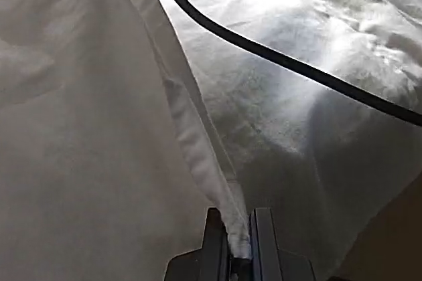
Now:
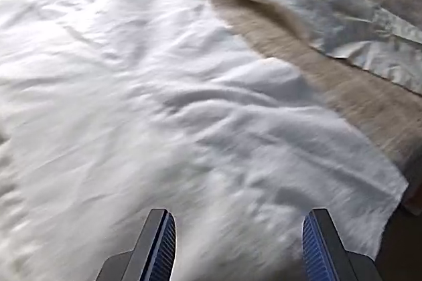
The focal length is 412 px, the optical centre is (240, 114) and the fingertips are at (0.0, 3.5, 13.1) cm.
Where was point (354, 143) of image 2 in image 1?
out of view
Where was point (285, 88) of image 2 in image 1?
out of view
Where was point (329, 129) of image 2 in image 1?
out of view
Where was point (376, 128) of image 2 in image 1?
out of view
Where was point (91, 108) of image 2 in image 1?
out of view
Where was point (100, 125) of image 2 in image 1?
out of view
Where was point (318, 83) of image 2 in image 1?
out of view
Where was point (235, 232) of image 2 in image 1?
[360, 59]
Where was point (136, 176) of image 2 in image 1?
[271, 11]
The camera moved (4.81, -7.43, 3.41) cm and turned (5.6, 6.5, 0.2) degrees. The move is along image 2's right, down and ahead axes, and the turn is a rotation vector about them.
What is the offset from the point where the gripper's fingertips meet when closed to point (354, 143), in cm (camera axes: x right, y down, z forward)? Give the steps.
In image 1: out of view, so can't triangulate
Depth by eye ≈ 29.6 cm
Right of the camera ≈ 8.4 cm
Down from the camera ≈ 2.1 cm
Offset = (right, down, depth) - fingertips = (8.4, 2.1, 29.6) - (0.0, 3.5, 13.1) = (8.4, -1.4, 16.5) cm
Is that point where the fingertips would close? no
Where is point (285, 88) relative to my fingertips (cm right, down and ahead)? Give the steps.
In image 1: out of view, so can't triangulate
Depth by eye ≈ 31.0 cm
Right of the camera = (x - centre x) × depth / focal length = (285 - 240) × 31.0 / 412 = 3.4 cm
Down from the camera = (y - centre y) × depth / focal length = (88 - 114) × 31.0 / 412 = -2.0 cm
Offset = (right, down, depth) - fingertips = (3.4, -2.0, 31.0) - (0.0, 3.5, 13.1) = (3.4, -5.5, 17.9) cm
Is that point where the fingertips would close? no
